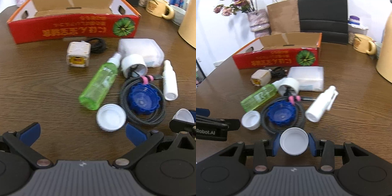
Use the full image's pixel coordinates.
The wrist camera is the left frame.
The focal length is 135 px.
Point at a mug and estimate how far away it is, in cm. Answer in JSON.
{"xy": [158, 6], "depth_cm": 42.0}
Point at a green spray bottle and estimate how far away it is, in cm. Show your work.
Location: (100, 85)
Edges: (94, 74), (111, 86)
Span in pixels = sqrt((111 - 94)^2 + (86 - 74)^2) = 21 px
True span ≈ 3.2 cm
Depth = focal length * true span / span in pixels = 135 * 3.2 / 21 = 20.6 cm
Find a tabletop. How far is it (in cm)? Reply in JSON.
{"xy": [12, 87], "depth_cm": 23.5}
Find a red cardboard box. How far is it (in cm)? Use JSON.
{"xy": [73, 28], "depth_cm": 29.6}
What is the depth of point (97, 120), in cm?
18.8
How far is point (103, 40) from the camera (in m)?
0.282
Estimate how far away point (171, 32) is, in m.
0.380
